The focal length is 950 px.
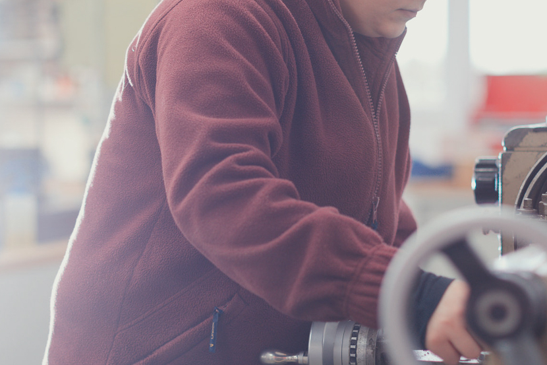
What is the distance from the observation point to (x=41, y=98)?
20.9 feet

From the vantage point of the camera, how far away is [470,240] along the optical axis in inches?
26.5

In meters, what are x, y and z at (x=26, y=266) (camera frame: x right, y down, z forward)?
(-0.83, 0.28, 3.18)

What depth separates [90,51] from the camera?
4.30 m

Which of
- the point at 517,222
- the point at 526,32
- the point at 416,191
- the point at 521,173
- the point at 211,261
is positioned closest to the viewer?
the point at 517,222

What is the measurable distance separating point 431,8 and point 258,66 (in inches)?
235

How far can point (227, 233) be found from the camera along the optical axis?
2.86 feet

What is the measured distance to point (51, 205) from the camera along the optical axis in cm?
370

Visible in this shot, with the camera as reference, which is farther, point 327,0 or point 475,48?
point 475,48

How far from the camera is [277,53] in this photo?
3.36 feet

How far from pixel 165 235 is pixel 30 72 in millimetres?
5659

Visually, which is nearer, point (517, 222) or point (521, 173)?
point (517, 222)

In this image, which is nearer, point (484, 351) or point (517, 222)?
point (517, 222)

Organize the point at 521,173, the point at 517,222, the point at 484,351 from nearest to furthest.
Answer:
the point at 517,222, the point at 484,351, the point at 521,173

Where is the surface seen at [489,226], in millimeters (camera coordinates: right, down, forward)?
(142, 29, 631)

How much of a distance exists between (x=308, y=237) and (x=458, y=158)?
5.37 meters

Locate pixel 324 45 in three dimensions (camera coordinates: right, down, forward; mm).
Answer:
(61, -163, 1122)

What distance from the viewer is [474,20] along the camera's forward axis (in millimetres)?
6721

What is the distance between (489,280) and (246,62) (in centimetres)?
40

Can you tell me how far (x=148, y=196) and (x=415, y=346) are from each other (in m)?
0.38

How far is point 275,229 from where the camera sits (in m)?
0.85

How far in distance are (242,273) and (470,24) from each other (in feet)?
20.2

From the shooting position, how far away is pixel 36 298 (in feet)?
10.5
